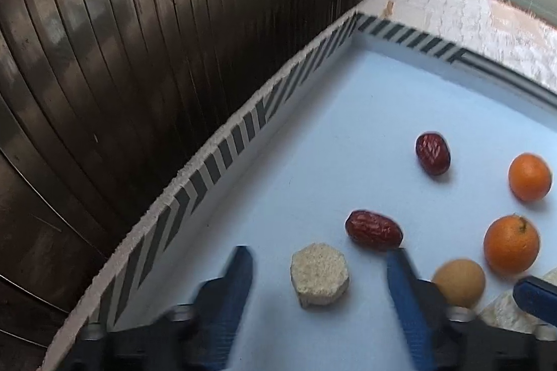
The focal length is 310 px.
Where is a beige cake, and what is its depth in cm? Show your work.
Location: (320, 274)
Endpoints: (291, 281), (347, 268)
Size in pixels = sqrt((347 - 291)^2 + (281 - 268)^2) = 57 px
True size ≈ 2.5 cm
Distance from the camera = focal length * true size / size in pixels = 310 * 2.5 / 57 = 13.6 cm
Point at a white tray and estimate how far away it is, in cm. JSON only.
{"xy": [373, 94], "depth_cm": 22.4}
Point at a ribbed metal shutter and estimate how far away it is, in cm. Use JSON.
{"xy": [121, 29], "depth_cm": 18.9}
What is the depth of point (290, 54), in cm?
48.7
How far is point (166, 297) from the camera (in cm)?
13.0
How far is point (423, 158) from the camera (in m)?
0.18
